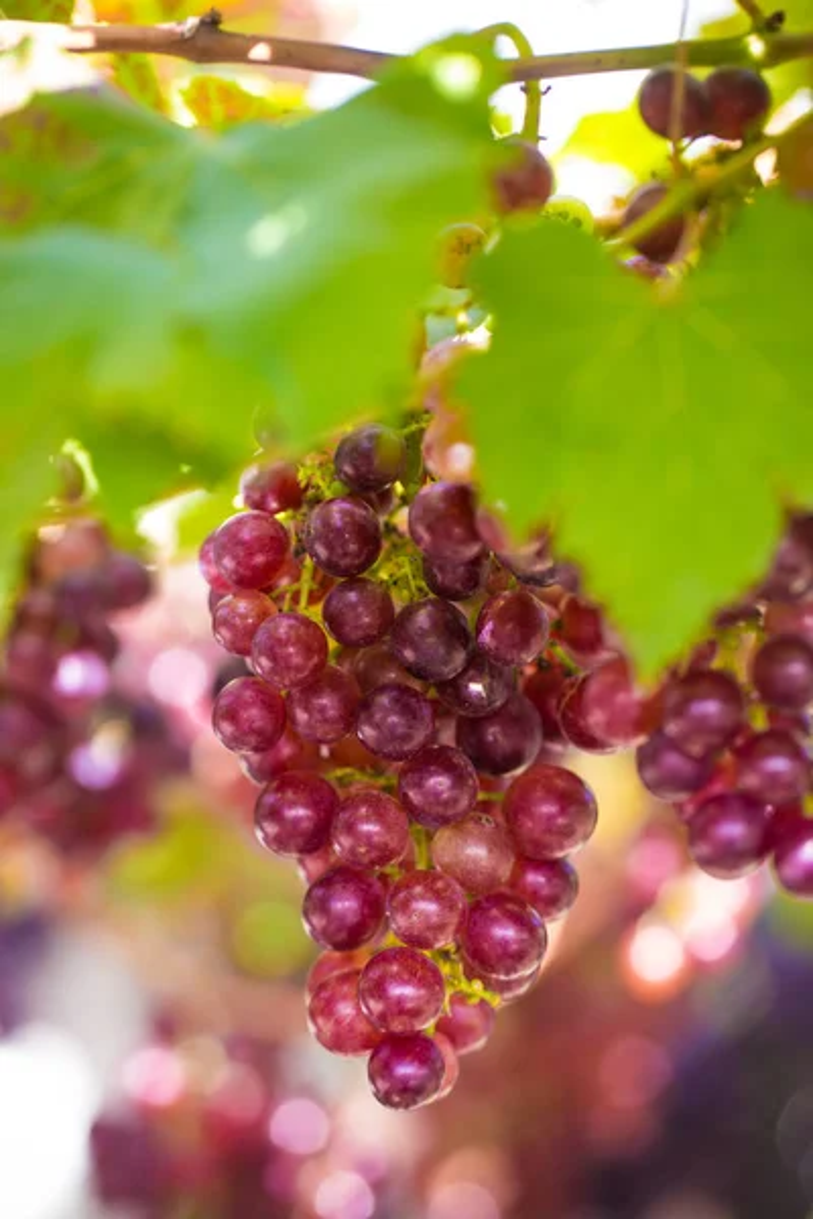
Operator: How wide does the purple grape at (549, 811) measure (centimetres)? Leave out the unit.
Robot: 2.1
Operator: How far into the scene is the grape bunch at (409, 740), counting from the camera (centimetres)? Leave out the unit.
Robot: 40.4
Operator: What distance is there between the purple grape at (549, 811) and the grape bunch at (409, 740) (centimetres)? Leave out the unit.
Robot: 4.0
Operator: Hey, how wide's the grape bunch at (409, 740) (centimetres)? Leave out the unit.
Robot: 9.0
